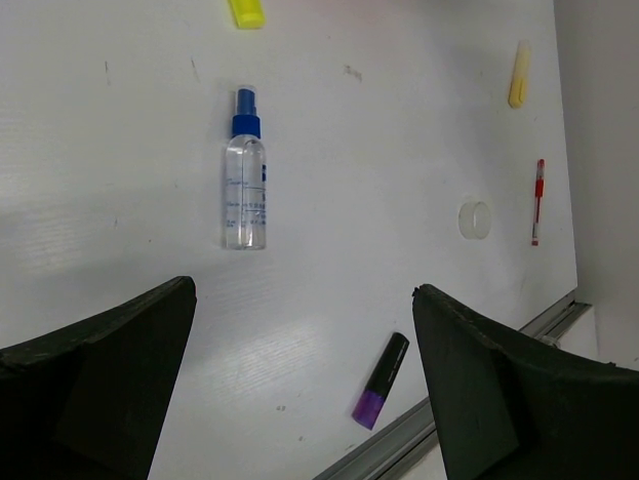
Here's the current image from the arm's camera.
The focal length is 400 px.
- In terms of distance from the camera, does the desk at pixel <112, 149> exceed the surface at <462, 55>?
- no
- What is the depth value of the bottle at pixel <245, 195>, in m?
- approximately 0.312 metres
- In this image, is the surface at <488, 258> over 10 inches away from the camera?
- yes
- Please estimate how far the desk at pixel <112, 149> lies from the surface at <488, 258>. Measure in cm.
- approximately 50.6 centimetres
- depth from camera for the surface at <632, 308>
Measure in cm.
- approximately 78.6 centimetres
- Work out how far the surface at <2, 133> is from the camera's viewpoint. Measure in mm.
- approximately 239 millimetres
